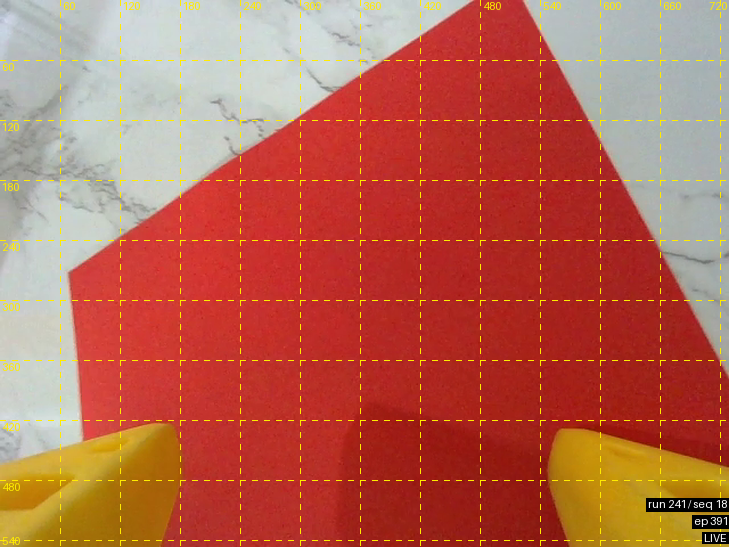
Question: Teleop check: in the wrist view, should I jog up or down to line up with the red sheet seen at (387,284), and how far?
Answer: Up 21 mm.

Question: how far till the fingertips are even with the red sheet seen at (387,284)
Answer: About 37 mm.

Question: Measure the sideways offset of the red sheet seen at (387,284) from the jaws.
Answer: Right 5 mm.

